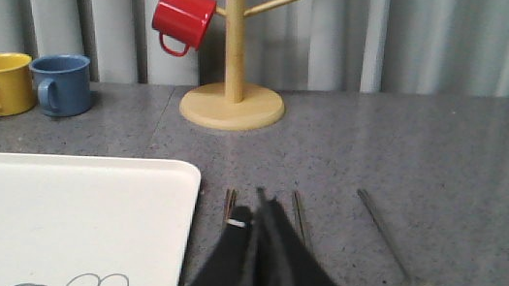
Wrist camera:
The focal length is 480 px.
Input: Along the approach direction, how far must the gripper still advance to reach the spoon located at 402,261? Report lengths in mm.
Output: roughly 238 mm
Input: How much should the claw move across and up or down to aim at the spoon located at 402,261? Report lengths in mm.
Output: right: 124 mm and down: 191 mm
